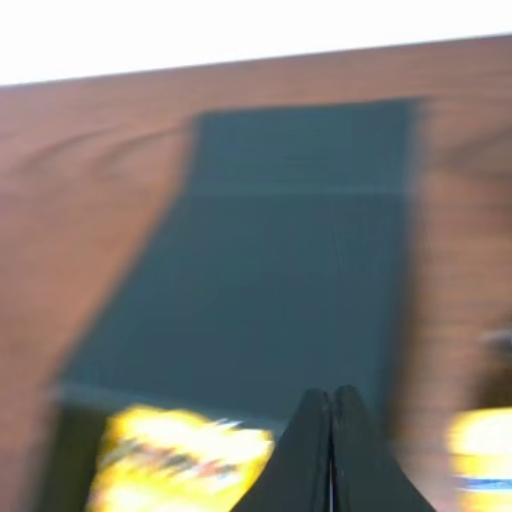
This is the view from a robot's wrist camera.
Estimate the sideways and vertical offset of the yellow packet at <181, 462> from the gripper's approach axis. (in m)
You'd move 0.094 metres to the left and 0.176 metres down.
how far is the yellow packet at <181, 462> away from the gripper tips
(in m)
0.246 metres away.
